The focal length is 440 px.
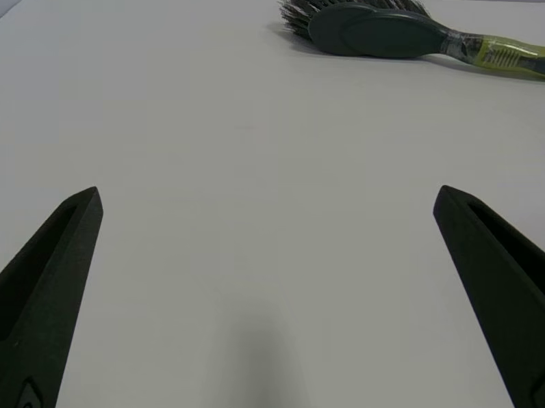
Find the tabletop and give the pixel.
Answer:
(207,241)

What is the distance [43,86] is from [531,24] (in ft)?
1.825

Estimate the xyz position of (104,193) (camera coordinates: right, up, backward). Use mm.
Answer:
(-106, 7, -270)

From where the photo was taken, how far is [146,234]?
0.245 metres

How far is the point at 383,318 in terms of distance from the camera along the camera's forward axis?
0.214 m

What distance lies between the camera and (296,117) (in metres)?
0.355

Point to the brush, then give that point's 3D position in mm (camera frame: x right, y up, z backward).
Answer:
[398, 33], at (117, 159, -425)

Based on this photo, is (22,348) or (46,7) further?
(46,7)

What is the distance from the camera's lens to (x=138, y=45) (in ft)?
1.478

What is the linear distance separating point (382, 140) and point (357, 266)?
0.132 m

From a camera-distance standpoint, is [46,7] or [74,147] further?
[46,7]

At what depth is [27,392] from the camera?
6.9cm

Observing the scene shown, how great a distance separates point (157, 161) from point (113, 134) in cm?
5.0

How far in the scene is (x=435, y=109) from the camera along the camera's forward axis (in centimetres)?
37.8

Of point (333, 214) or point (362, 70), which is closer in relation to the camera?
point (333, 214)

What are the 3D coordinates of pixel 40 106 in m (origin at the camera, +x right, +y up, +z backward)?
(-0.187, 0.078, -0.345)

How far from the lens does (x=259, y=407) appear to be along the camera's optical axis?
0.576 ft

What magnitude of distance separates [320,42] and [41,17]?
1.066 ft

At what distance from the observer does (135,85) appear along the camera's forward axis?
1.259 ft
